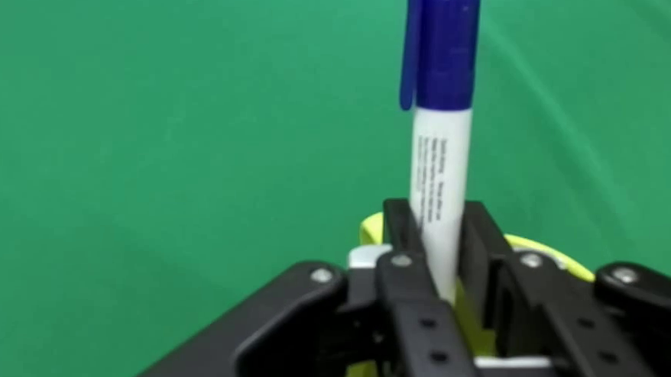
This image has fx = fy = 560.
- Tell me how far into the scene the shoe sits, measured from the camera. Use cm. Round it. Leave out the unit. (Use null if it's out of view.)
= null
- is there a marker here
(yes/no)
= Yes
